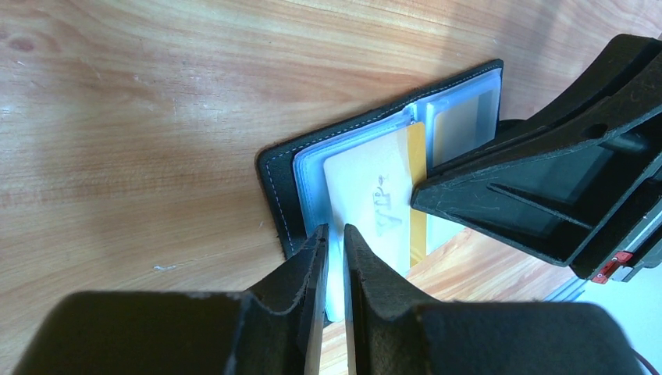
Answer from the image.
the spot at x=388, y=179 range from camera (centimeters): 15.7
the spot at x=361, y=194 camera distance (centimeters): 15.2
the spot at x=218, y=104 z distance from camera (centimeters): 11.0
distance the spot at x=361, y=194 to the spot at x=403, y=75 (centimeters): 5.8
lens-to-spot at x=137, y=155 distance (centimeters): 10.0
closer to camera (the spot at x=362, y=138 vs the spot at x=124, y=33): spot at x=124, y=33
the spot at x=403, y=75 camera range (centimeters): 15.5
